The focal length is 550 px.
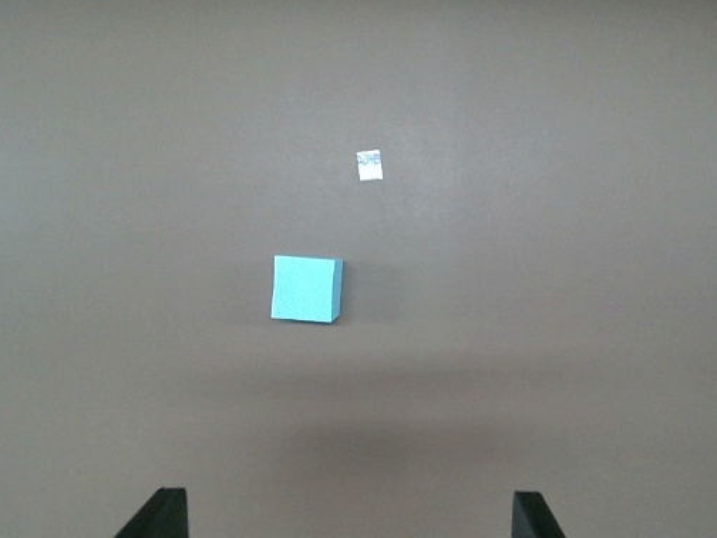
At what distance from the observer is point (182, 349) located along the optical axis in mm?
608

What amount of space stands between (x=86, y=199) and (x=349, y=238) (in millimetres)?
287

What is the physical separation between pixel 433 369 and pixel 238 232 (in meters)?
0.25

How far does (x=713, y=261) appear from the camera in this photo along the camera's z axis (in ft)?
1.83

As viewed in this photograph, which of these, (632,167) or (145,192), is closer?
(632,167)

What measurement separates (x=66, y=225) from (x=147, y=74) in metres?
0.18

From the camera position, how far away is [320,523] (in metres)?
0.60

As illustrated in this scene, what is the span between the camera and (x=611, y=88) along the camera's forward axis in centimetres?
55.9

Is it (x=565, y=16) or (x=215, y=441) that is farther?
(x=215, y=441)

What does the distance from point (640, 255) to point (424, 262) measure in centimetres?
22.7

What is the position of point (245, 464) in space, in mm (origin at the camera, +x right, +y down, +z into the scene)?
(-125, 217, 607)

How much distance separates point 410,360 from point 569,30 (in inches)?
14.91

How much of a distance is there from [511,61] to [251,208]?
0.31 m

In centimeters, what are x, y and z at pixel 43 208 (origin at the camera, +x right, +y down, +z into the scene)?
(-34.0, -6.5, 61.3)

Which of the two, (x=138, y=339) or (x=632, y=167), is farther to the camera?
(x=138, y=339)

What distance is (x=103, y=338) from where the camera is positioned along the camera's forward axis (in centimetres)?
61.4

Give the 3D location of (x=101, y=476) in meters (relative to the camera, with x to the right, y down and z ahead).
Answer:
(-0.288, 0.233, 0.621)

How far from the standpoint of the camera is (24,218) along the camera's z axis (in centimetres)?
61.6

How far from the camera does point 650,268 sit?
563 millimetres

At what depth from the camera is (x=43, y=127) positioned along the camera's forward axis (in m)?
0.61

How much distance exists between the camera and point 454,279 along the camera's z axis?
0.58 m
